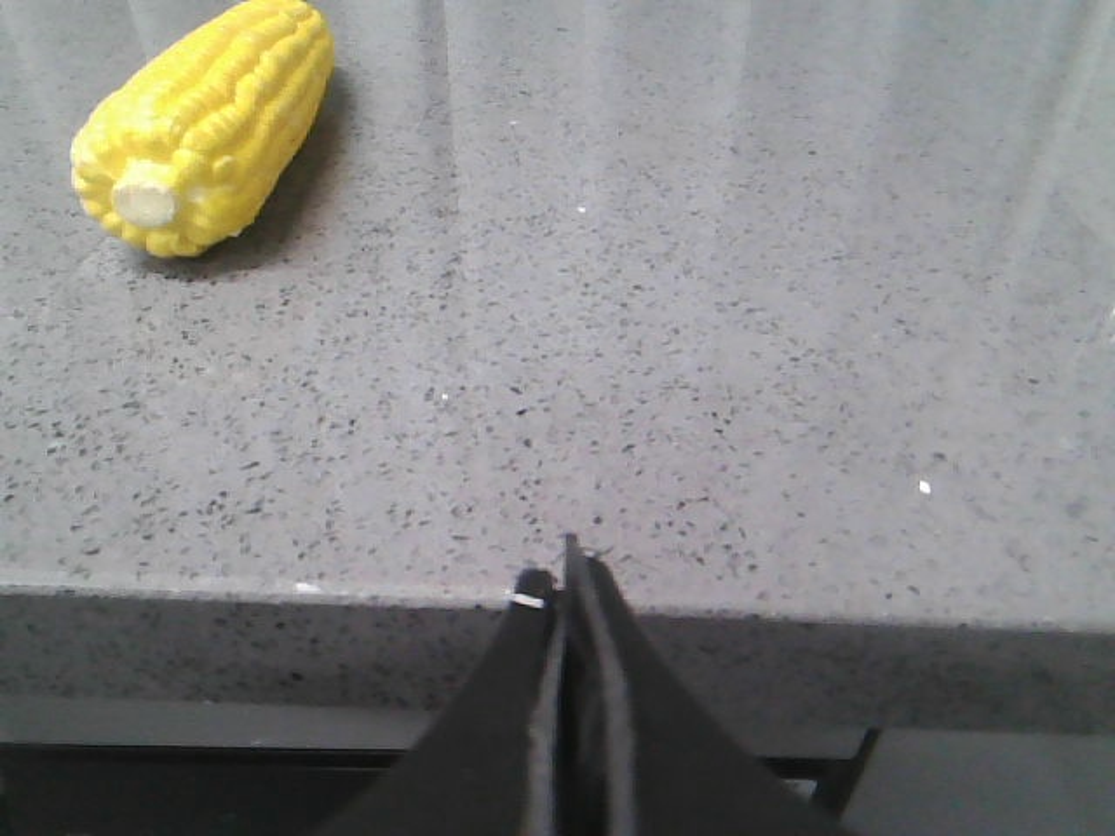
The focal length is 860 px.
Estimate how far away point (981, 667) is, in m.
0.168
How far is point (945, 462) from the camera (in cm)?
19.6
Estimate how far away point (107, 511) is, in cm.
18.0
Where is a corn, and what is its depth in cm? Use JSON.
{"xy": [180, 157], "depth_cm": 23.0}
